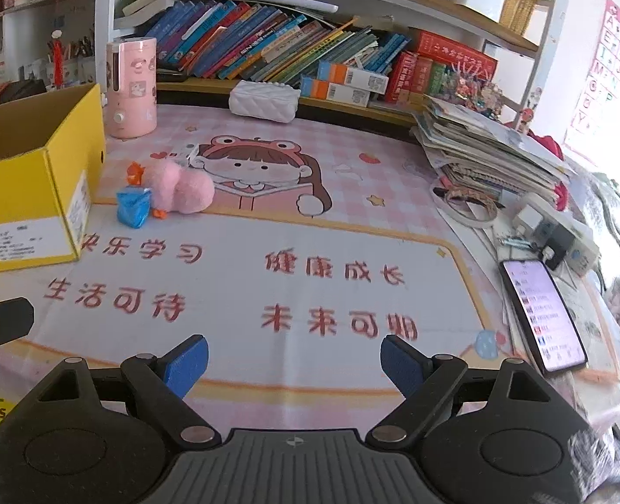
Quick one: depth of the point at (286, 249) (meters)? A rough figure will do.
0.32m

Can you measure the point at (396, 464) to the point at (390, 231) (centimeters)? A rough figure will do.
34cm

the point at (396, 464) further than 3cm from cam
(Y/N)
Y

